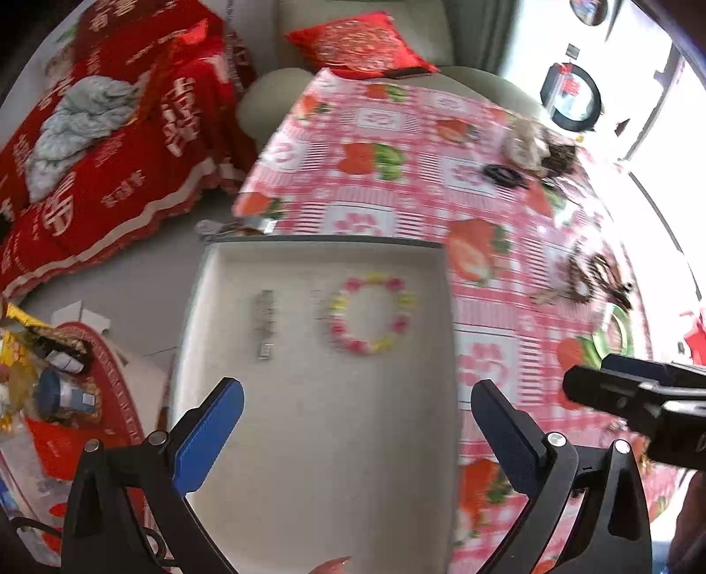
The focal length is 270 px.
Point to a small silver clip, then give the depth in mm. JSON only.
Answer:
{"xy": [266, 325], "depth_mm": 221}

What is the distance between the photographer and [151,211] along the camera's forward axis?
775mm

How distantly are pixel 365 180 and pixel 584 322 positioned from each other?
0.307 metres

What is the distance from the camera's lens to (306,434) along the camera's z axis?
18.6 centimetres

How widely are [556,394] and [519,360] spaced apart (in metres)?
0.058

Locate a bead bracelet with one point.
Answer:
(371, 316)

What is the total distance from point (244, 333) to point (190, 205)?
0.888 meters

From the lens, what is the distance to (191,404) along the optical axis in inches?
7.24

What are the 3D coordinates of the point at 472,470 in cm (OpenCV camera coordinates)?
(9.5, 13.8, 17.7)

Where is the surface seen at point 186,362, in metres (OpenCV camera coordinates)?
(-0.136, 0.048, 0.184)

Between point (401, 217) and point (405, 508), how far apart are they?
273 millimetres

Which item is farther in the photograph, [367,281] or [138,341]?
[138,341]

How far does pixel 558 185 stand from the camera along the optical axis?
31.5cm

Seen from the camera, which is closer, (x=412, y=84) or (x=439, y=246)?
(x=439, y=246)

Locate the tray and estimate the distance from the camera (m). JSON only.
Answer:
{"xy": [318, 442], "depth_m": 0.184}

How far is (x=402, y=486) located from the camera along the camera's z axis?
17.0cm

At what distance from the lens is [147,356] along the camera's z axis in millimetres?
733

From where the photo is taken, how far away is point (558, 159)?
31.5 cm

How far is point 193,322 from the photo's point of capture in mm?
197

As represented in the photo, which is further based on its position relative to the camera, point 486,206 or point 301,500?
point 486,206
